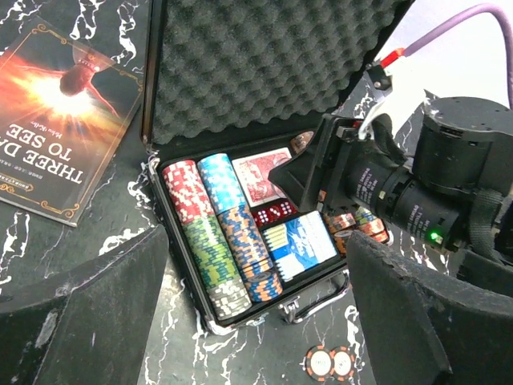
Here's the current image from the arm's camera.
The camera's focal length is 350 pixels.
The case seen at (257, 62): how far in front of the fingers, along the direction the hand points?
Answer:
~0.26 metres.
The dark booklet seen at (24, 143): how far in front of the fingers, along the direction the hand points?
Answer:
~0.19 metres.
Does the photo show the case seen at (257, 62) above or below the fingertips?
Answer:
Above.
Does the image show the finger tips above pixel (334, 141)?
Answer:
No.
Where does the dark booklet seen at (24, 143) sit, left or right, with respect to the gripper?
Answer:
Left.
